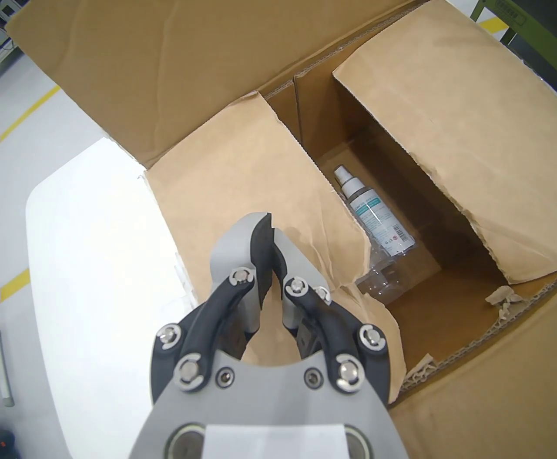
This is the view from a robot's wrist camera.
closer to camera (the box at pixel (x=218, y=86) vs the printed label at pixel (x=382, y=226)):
The box.
